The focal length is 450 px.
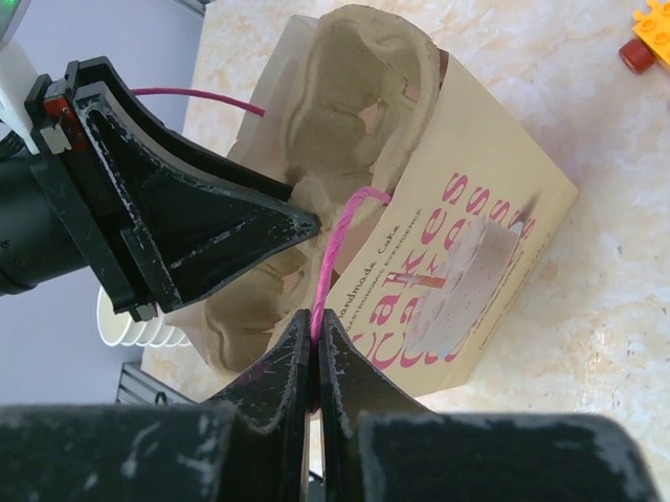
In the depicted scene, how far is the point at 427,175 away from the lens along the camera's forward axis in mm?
220

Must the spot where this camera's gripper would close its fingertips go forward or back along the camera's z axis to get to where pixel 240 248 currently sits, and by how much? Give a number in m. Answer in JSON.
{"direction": "forward", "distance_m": 0.070}

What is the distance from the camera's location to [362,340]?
0.834 ft

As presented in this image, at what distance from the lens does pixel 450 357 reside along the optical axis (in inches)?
14.48

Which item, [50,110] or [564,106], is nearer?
[50,110]

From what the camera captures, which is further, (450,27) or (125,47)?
(125,47)

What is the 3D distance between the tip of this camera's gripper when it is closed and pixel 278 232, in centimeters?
8.5

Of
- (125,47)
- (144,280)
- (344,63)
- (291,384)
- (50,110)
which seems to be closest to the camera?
(291,384)

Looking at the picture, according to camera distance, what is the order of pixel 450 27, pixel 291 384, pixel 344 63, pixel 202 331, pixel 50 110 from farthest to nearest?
pixel 450 27 > pixel 202 331 > pixel 344 63 > pixel 50 110 > pixel 291 384

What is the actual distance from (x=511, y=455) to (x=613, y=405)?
40.5 centimetres

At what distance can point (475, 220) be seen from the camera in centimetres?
28.0

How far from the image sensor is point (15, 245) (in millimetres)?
174

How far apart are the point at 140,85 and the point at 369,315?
786 mm

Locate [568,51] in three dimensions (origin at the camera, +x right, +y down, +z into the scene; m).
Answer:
(0.217, -0.185, 0.420)

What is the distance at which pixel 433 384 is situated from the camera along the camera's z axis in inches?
14.75

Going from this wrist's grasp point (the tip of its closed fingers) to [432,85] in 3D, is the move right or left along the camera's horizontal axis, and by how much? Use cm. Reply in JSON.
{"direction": "right", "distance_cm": 4.6}

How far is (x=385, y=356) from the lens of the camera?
285 millimetres

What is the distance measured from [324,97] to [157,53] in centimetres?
75.1

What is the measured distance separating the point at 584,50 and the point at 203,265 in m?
0.399

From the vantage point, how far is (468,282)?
31.7cm

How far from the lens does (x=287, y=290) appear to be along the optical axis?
0.907ft

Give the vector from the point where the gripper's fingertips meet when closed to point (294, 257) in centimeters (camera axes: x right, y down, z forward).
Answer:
(-1.8, -1.7, 12.0)

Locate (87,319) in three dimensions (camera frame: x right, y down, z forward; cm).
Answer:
(-45.1, 12.5, 81.2)

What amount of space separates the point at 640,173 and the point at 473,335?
0.624ft

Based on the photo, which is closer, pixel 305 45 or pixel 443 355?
pixel 305 45

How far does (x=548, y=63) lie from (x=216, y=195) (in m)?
0.379

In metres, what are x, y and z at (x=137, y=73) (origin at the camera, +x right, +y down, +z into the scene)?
(-0.367, -0.330, 0.834)
